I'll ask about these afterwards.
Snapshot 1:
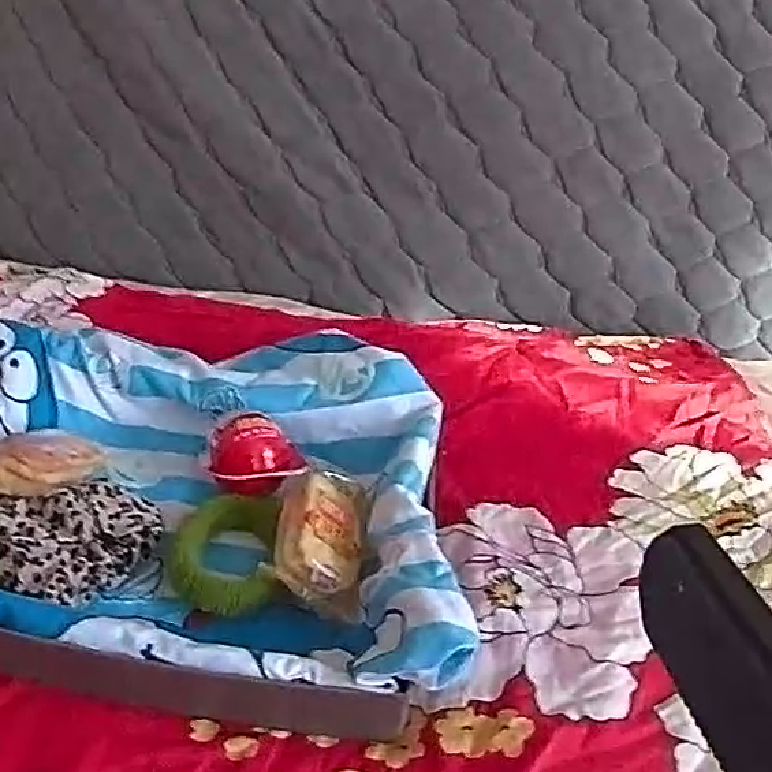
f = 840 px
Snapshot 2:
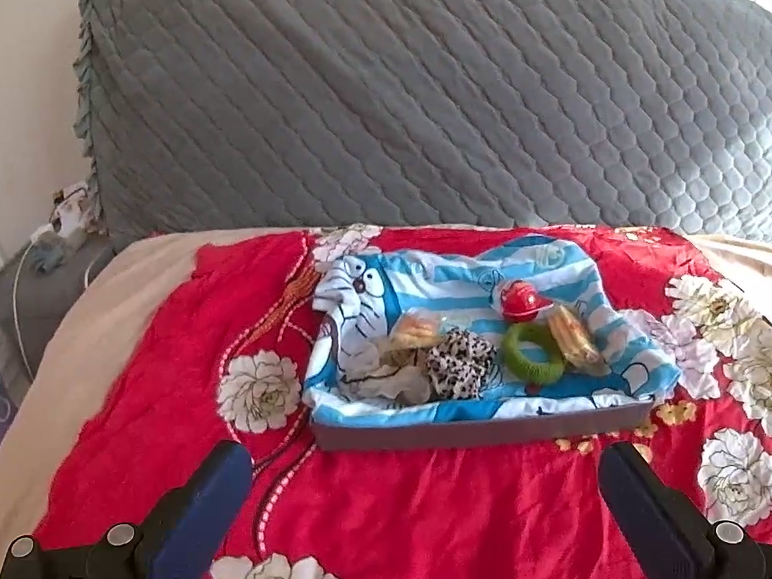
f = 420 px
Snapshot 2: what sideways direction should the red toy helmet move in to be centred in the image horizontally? left
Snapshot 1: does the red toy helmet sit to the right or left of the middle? left
